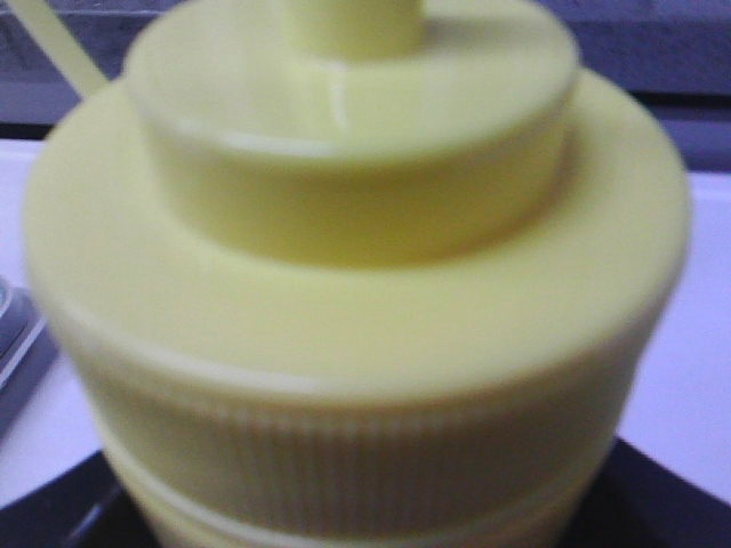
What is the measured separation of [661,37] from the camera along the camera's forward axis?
300mm

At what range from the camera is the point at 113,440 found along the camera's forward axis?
0.06 metres

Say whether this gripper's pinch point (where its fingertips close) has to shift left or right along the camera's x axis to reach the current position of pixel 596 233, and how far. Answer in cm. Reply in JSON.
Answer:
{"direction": "right", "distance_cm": 2.1}

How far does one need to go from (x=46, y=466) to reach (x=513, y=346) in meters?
0.26

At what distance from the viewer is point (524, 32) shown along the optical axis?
2.66 inches

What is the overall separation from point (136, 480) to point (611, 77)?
33.0 centimetres

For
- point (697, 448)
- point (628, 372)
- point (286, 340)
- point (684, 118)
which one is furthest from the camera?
point (684, 118)

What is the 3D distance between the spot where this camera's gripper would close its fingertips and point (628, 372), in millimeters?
56

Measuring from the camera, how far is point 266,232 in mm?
52

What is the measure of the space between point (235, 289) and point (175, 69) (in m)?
0.02

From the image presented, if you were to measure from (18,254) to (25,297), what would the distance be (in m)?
0.08

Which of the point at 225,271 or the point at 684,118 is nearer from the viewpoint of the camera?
the point at 225,271

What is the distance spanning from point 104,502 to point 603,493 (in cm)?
5.8

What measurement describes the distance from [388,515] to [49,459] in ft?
0.79

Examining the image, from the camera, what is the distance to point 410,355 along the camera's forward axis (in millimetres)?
47

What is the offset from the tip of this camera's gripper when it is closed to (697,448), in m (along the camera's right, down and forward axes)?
(0.137, 0.046, 0.120)

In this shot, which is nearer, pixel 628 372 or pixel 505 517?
pixel 505 517

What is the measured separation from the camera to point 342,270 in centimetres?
5.3

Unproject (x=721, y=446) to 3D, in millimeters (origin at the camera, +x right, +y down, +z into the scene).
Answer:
(150, 77, 236)

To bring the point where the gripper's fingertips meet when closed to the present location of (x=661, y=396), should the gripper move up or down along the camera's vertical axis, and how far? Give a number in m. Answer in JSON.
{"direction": "down", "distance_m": 0.029}

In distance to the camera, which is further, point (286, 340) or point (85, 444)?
point (85, 444)

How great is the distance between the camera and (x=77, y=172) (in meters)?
0.06

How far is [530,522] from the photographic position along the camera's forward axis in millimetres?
66

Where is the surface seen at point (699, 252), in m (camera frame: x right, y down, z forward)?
(0.186, -0.004, 0.312)

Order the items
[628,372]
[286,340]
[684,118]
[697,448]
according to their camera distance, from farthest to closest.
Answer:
[684,118]
[697,448]
[628,372]
[286,340]

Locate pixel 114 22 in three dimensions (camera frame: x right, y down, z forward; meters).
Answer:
(-0.147, -0.143, 0.339)

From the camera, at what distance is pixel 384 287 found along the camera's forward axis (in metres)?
0.05
